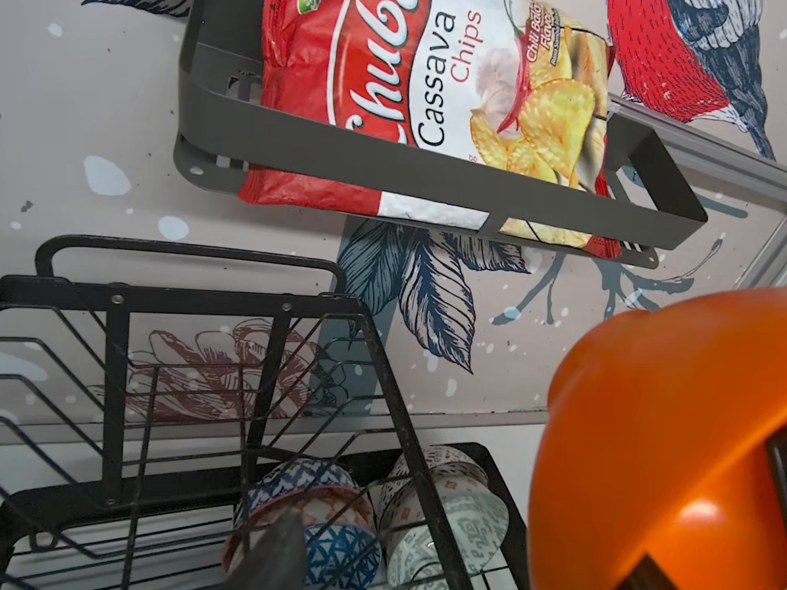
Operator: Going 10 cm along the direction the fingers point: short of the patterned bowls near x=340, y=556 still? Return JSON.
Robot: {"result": true}
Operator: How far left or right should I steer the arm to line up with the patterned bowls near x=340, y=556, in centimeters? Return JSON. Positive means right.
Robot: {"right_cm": -7.1}
